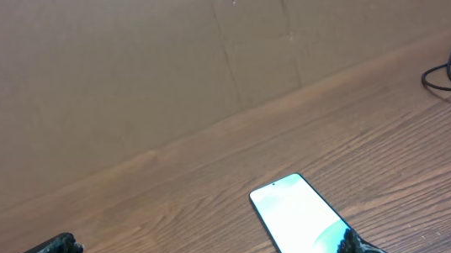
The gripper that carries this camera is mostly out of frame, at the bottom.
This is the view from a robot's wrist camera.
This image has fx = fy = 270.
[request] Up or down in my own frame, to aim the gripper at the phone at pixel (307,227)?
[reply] down
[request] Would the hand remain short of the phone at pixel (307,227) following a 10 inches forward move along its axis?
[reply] no
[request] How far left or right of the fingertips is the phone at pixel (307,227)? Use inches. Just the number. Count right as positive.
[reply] +4.0
